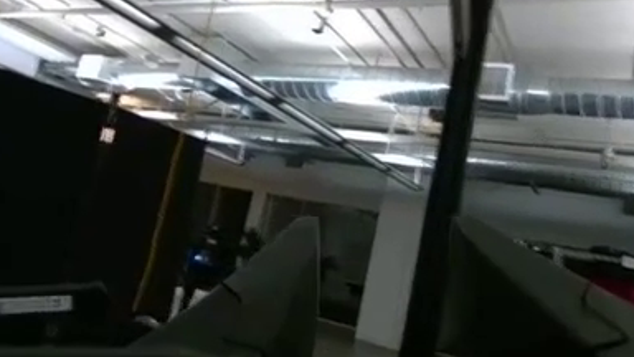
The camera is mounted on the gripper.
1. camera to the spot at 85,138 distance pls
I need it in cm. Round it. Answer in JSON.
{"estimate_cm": 207}
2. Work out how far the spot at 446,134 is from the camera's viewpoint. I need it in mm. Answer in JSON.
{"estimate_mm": 704}
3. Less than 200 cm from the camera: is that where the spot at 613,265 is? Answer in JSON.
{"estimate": false}
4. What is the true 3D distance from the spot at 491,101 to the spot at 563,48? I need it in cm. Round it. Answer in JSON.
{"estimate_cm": 62}
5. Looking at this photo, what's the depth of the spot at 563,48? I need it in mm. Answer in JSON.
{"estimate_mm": 3698}
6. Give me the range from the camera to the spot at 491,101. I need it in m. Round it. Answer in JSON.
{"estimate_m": 3.91}
